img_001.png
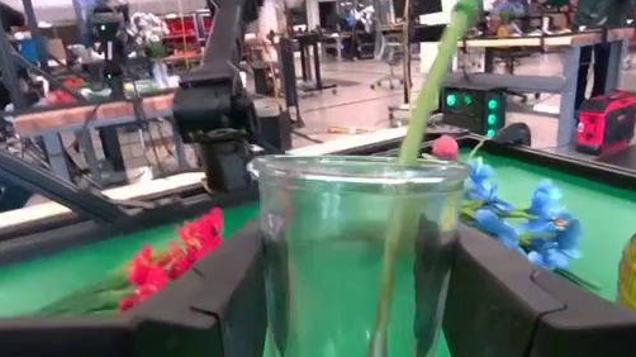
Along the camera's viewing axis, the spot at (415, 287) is 8.4 centimeters out.
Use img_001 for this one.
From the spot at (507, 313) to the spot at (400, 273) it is 2.0 centimeters.
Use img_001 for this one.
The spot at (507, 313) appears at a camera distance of 6.9 centimeters.
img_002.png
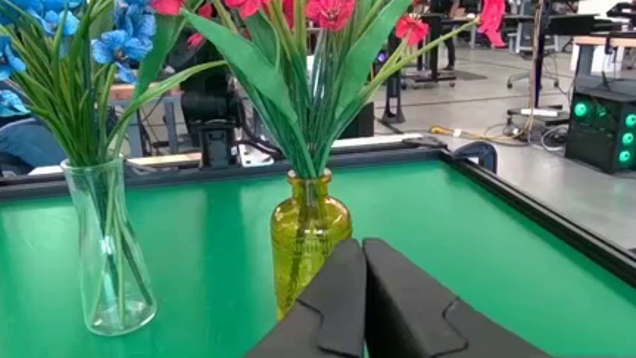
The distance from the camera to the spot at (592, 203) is 262.2 centimeters.
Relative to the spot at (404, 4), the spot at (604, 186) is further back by 259.0 centimeters.
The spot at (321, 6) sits 27.9 centimeters from the camera.
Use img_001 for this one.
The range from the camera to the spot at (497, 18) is 318.8 centimeters.
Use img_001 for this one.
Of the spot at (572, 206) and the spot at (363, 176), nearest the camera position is the spot at (363, 176).
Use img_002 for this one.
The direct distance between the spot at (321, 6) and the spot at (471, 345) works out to 25.1 centimeters.
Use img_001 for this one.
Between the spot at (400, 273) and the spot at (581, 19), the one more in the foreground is the spot at (400, 273).
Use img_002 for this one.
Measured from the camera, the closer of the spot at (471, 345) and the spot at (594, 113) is the spot at (471, 345).
